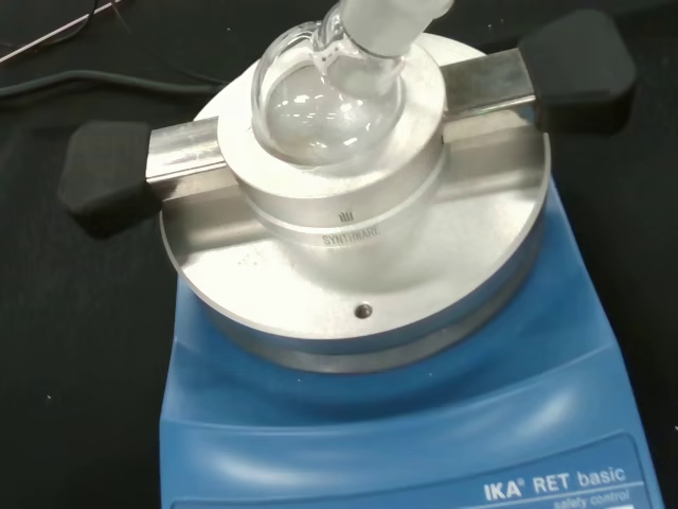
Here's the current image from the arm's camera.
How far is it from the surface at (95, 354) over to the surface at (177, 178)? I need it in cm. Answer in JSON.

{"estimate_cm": 14.1}

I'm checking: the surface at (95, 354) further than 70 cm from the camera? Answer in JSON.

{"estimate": false}

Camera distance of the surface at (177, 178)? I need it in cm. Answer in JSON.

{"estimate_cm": 22.4}

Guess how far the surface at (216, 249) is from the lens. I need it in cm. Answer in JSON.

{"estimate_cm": 23.4}

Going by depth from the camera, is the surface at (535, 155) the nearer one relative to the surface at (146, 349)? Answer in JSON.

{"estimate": true}

